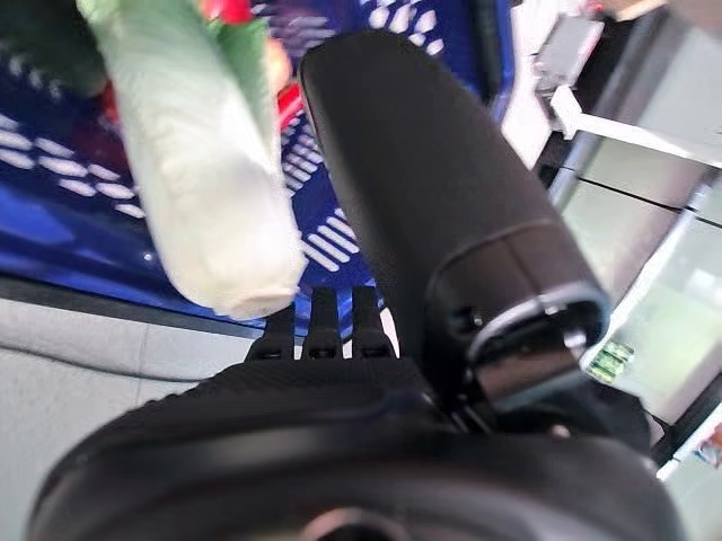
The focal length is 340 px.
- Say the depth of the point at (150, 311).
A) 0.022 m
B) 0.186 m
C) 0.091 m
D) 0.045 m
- B
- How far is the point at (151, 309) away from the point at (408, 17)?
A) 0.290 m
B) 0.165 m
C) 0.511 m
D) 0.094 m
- A
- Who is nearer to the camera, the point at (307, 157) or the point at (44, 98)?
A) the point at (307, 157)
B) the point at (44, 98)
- B
